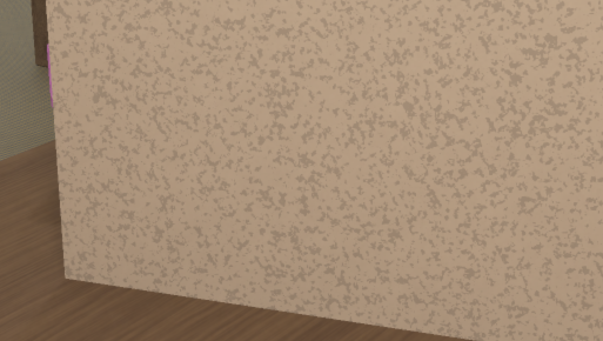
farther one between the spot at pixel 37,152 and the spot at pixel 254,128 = The spot at pixel 37,152.
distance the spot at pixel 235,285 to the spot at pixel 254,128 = 7.8 cm.
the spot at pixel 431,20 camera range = 52.7 cm.
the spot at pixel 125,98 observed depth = 58.3 cm.
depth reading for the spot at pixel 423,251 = 56.1 cm.
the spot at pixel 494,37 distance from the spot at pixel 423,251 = 10.0 cm.
